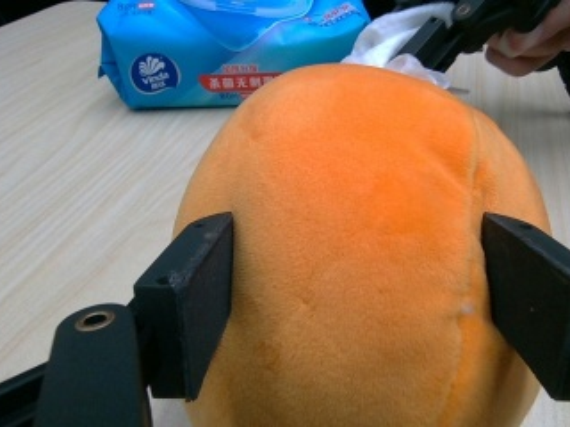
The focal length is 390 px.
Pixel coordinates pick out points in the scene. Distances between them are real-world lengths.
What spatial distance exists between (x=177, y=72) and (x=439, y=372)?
10.66 inches

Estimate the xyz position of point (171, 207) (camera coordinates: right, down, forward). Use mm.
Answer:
(-65, -4, 232)

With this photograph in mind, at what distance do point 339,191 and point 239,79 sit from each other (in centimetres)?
22.5

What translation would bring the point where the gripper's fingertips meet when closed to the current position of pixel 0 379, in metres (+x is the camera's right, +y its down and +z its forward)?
(-0.134, 0.059, 0.054)

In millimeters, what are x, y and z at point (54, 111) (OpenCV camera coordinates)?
(-181, -81, 323)

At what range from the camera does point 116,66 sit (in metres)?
0.290

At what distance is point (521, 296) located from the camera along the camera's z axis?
70 mm

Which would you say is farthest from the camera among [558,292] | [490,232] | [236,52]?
[236,52]

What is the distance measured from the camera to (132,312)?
0.223 ft

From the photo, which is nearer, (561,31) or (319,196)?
(319,196)

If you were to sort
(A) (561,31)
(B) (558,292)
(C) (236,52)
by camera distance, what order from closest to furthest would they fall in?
(B) (558,292), (A) (561,31), (C) (236,52)

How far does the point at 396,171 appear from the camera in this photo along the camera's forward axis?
8.4cm

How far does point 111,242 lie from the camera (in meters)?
0.216

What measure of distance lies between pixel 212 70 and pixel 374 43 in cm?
15.5

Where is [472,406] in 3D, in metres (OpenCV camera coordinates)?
(0.037, 0.038, 0.072)

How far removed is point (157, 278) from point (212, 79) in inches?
9.58

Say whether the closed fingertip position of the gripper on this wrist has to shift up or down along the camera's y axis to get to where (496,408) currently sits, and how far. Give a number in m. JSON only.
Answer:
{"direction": "down", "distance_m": 0.034}

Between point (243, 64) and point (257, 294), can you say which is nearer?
point (257, 294)

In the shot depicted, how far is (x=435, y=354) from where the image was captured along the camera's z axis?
0.072 metres

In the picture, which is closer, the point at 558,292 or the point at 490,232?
the point at 558,292

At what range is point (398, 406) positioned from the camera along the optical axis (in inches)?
2.79

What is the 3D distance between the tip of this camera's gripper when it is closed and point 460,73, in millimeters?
288

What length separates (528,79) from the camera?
1.041 ft

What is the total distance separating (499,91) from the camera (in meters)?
0.304

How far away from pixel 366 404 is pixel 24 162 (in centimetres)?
28.6

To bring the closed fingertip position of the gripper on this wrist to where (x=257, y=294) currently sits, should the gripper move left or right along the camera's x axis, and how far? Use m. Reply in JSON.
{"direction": "left", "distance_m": 0.027}

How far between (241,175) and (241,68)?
0.677 ft
